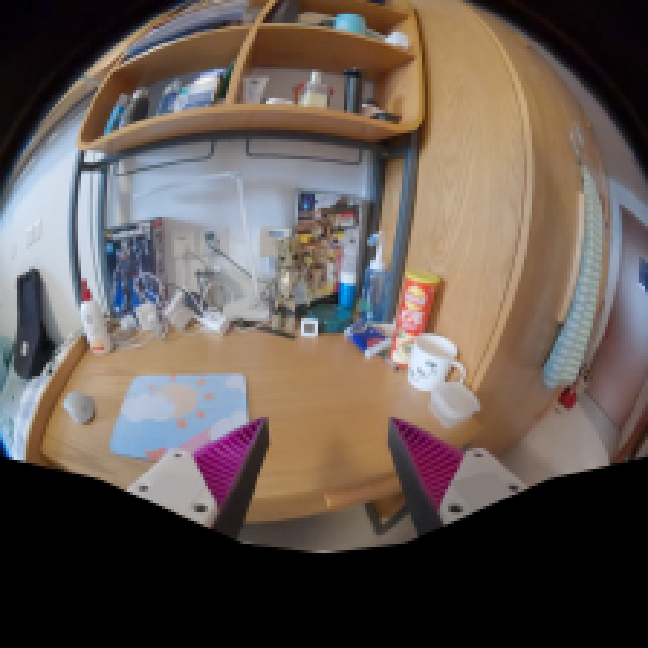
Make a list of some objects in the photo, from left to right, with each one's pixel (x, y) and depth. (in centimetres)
blue mouse pad: [157, 415]; 35.4 cm
white desk lamp: [253, 308]; 72.7 cm
gold robot figurine: [287, 250]; 63.9 cm
small white digital clock: [308, 325]; 64.9 cm
blue tissue pack: [368, 337]; 63.0 cm
clear pump bottle: [374, 287]; 68.9 cm
red chip can: [420, 287]; 47.3 cm
white mug: [432, 357]; 44.7 cm
clear plastic bowl: [452, 403]; 39.6 cm

